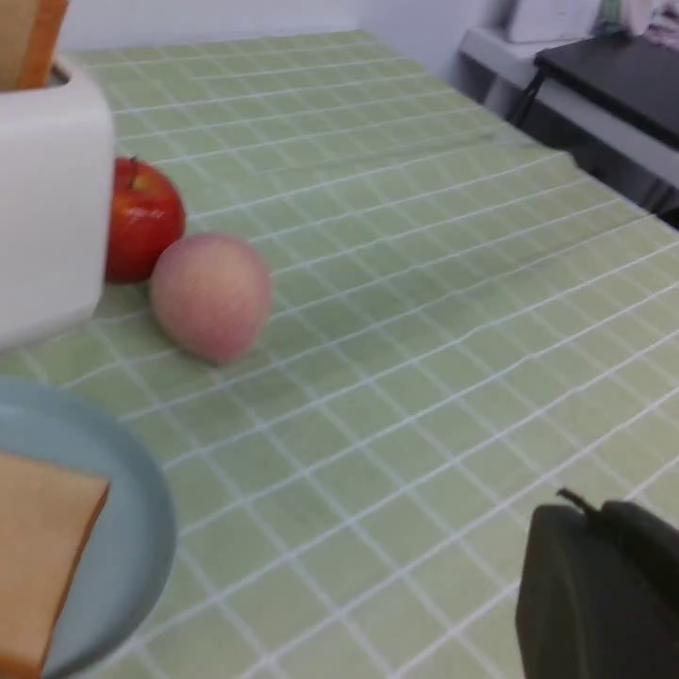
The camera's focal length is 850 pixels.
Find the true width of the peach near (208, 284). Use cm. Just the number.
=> 7.5
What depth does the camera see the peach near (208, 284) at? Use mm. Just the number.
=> 496
